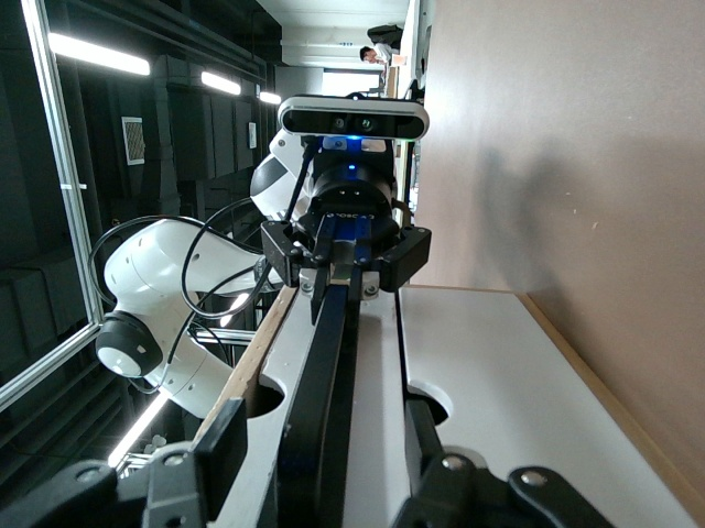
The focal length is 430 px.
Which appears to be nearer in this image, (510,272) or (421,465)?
(421,465)

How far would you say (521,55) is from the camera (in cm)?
41.6

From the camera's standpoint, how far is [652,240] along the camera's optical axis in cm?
20.7

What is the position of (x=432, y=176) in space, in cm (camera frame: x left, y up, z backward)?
(-18.6, 21.6, -102.9)

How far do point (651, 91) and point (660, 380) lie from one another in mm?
143

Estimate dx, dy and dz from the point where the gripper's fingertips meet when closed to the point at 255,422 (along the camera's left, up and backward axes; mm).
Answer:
(35, -11, -29)

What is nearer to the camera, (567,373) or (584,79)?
(567,373)

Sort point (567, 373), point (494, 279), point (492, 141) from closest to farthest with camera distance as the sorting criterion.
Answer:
1. point (567, 373)
2. point (494, 279)
3. point (492, 141)

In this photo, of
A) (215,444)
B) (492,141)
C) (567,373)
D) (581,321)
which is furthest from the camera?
(492,141)

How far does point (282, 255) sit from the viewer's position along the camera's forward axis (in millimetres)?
284

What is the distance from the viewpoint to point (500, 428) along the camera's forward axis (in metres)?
0.20

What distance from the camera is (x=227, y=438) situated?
0.442 feet

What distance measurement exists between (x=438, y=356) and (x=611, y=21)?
228 millimetres

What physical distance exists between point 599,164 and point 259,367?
0.24 m

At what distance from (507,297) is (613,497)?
0.20 meters

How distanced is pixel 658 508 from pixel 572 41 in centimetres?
29.8

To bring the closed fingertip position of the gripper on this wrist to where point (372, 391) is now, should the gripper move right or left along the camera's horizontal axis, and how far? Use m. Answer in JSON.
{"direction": "right", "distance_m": 0.020}

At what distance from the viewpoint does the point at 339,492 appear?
0.505ft

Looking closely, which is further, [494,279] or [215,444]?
[494,279]

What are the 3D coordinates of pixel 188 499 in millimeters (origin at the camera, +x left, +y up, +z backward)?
(37, -52, -94)

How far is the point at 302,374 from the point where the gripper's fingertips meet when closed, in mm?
20

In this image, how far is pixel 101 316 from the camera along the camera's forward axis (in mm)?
1571

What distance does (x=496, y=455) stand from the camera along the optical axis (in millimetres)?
179

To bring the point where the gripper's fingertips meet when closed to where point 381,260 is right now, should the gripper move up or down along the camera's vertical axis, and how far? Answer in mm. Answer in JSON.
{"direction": "up", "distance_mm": 63}

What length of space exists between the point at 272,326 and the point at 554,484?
20.6 centimetres

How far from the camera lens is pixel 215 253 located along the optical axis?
20.51 inches

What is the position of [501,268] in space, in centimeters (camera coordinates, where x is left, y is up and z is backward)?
(-15.4, -0.3, -44.7)
